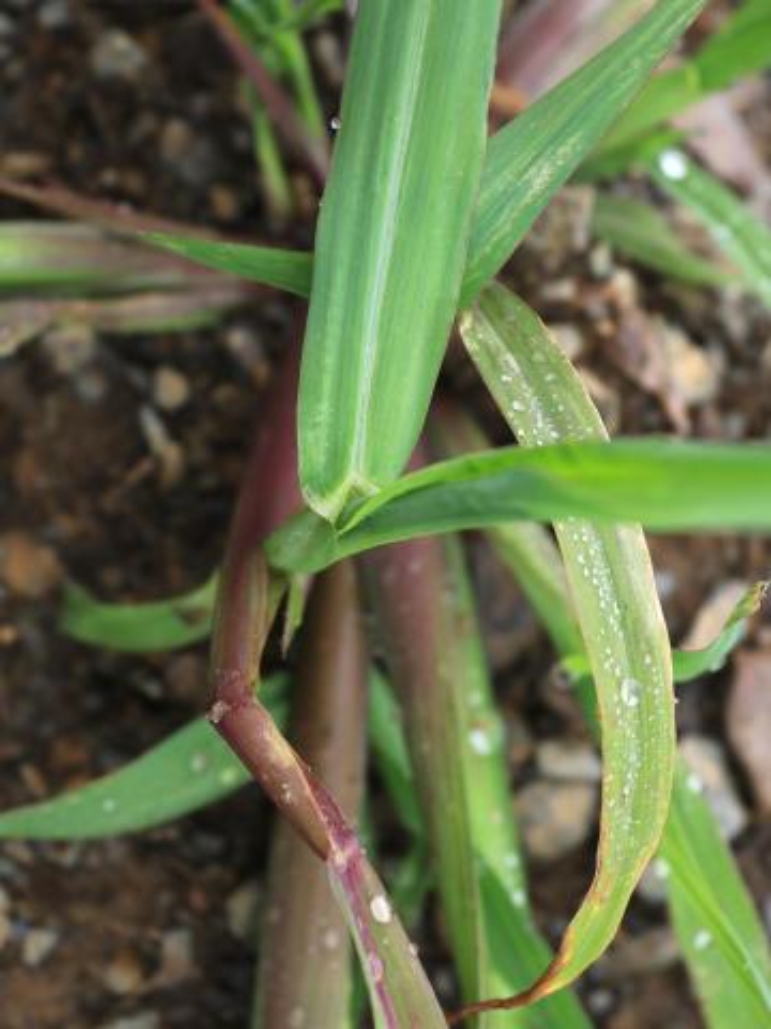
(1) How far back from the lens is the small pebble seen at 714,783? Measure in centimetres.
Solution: ~33.3 cm
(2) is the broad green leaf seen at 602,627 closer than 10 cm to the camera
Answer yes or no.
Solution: no
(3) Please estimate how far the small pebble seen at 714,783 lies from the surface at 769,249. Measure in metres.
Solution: ~0.077 m
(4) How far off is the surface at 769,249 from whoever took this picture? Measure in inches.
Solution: ~12.8 in
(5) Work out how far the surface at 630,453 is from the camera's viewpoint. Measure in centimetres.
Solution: ~19.7 cm
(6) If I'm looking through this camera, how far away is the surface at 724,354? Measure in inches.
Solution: ~14.0 in
